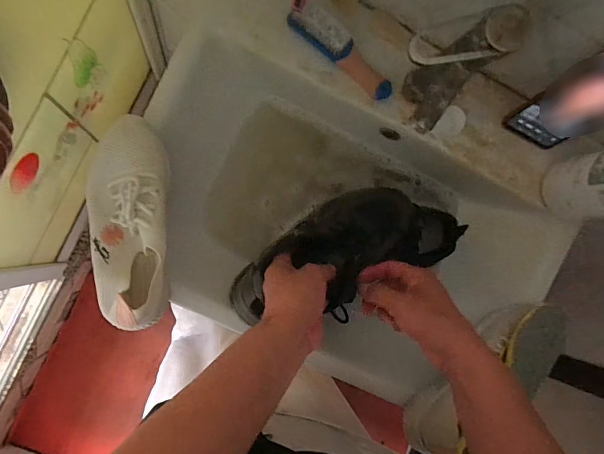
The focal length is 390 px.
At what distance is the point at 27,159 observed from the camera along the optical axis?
2.025 feet

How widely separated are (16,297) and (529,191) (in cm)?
122.5

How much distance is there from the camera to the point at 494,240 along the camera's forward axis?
640mm

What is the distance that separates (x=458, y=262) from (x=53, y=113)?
2.371ft

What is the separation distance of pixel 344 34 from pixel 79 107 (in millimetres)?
511

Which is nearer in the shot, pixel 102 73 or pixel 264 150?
pixel 264 150

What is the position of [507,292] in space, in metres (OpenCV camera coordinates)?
(0.317, 0.103, 0.632)

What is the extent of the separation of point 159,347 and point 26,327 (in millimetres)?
404

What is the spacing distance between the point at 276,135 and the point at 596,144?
1.519ft

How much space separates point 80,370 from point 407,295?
126.7cm

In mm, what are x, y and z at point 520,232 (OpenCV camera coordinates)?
(320, 9, 608)

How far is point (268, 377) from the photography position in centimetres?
32.3

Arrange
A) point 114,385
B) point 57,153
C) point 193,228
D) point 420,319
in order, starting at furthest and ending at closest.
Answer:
point 114,385
point 57,153
point 193,228
point 420,319

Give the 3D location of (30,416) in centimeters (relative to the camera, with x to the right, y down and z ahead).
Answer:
(-89.9, 62.5, 118.8)

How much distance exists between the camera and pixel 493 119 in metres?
0.576

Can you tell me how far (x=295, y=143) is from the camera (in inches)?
24.74

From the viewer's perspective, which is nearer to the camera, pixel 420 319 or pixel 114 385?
pixel 420 319

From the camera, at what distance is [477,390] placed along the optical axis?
0.347 metres

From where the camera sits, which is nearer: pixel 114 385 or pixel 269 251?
pixel 269 251

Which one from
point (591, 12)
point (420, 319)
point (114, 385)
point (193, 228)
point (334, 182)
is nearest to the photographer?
point (420, 319)

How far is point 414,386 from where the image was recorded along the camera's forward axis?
56.7cm

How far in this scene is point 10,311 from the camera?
3.316 ft

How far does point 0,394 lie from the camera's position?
986mm
